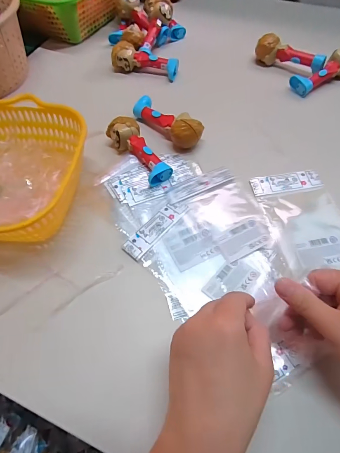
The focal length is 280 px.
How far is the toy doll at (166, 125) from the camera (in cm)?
43.7
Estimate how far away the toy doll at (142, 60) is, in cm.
52.2
